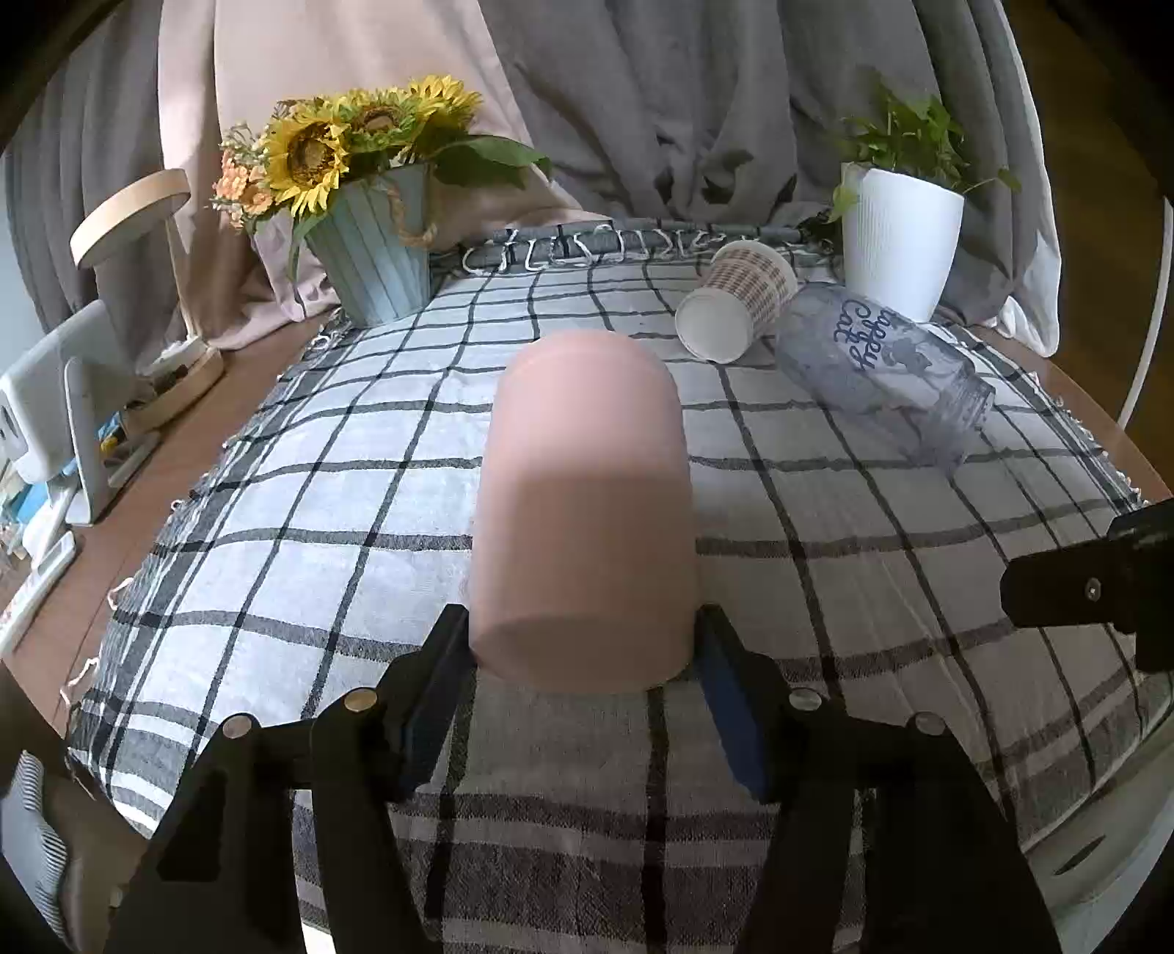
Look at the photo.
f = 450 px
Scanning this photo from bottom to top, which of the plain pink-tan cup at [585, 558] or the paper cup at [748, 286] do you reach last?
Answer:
the paper cup
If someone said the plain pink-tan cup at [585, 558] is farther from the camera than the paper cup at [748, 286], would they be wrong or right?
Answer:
wrong
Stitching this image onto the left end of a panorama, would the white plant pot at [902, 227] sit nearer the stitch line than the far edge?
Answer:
yes
